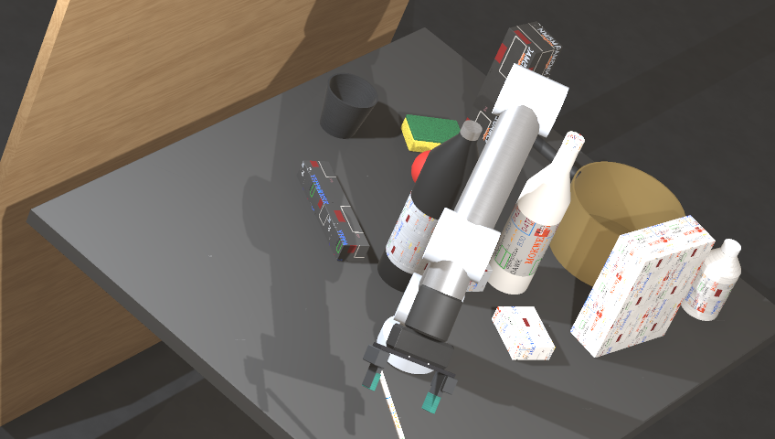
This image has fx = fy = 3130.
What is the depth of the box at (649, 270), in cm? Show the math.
Actual size ~ 24.5 cm
Edge pixels: (604, 354), (678, 218)
Size in pixels = sqrt((678 - 604)**2 + (354 - 218)**2) = 155 px
Depth = focal length * actual size / size in pixels = 3130 * 24.5 / 155 = 494.7 cm
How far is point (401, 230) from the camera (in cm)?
486.2
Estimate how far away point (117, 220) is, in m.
4.799
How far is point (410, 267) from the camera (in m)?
4.879
